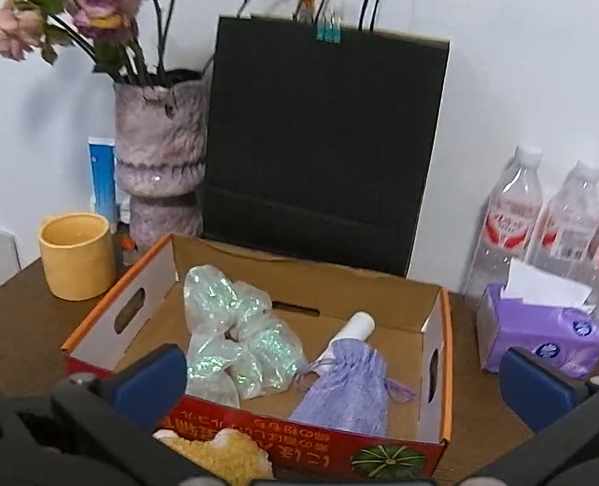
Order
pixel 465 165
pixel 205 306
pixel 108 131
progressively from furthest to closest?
pixel 108 131 → pixel 465 165 → pixel 205 306

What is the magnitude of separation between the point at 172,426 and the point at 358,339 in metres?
0.22

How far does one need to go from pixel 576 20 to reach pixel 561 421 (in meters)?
0.56

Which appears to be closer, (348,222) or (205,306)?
(205,306)

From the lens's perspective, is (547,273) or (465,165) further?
(465,165)

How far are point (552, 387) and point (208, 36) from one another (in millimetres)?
640

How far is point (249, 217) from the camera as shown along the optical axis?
0.57 meters

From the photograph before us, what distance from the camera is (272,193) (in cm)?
54.7

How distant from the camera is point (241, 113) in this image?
52.1cm

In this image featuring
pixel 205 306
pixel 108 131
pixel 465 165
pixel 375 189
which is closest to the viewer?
pixel 205 306

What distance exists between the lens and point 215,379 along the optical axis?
0.41 metres

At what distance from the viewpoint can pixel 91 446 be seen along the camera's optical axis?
0.07 metres

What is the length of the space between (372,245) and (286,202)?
0.11 metres

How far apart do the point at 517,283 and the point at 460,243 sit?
13.0 centimetres

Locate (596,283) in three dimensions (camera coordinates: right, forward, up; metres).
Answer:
(0.371, 0.518, -0.053)

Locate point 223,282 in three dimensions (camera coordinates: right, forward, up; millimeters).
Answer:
(-77, 479, -40)

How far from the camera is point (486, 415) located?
0.45m

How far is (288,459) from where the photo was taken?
0.37 metres

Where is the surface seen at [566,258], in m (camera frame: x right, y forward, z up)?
(0.326, 0.524, -0.020)

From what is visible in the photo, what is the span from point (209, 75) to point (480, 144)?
370mm

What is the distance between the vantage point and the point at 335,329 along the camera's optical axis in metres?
0.55

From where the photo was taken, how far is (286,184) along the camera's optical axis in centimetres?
53.7
